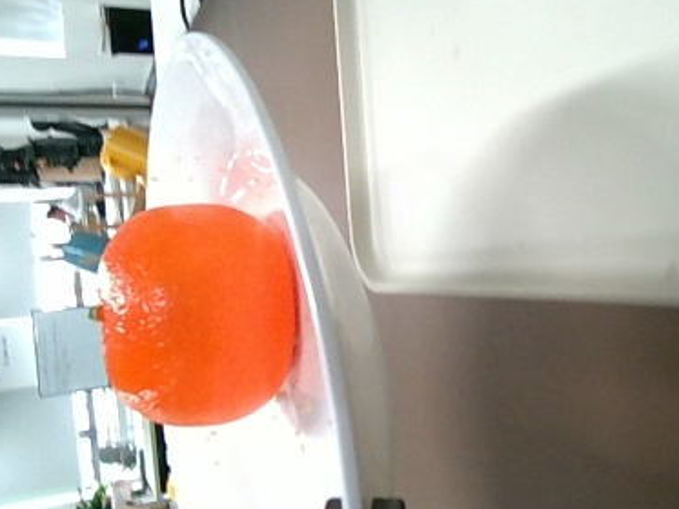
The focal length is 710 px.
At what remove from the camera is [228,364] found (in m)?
0.202

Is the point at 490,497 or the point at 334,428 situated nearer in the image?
the point at 334,428

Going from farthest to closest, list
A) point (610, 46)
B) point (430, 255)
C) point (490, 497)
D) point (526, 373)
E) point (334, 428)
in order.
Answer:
point (430, 255) → point (490, 497) → point (526, 373) → point (610, 46) → point (334, 428)

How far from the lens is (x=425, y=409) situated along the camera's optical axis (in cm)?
36.0

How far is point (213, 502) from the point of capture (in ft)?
0.934

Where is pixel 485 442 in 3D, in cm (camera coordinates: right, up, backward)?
(6.5, -8.4, -30.5)

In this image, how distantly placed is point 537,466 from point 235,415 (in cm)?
12.6

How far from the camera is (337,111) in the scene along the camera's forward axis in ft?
1.483

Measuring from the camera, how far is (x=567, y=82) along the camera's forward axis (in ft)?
0.760

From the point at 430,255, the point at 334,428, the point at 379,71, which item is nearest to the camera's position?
the point at 334,428

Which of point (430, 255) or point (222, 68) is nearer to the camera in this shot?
point (222, 68)

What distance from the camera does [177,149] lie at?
25.9 cm

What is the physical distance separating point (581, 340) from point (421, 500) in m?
0.175

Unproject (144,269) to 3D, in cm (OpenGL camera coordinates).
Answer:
(-5.3, -0.5, -20.2)

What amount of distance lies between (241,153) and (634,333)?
13.6cm

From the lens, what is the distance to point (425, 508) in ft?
1.208

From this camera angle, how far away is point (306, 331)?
0.213 m

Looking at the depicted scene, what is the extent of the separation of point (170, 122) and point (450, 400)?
0.179m

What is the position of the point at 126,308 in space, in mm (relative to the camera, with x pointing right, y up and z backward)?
(-58, -15, -202)

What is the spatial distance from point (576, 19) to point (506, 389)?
0.146m

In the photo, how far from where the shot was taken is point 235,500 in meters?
0.276

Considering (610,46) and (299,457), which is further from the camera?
(299,457)

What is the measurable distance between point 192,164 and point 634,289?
155 mm
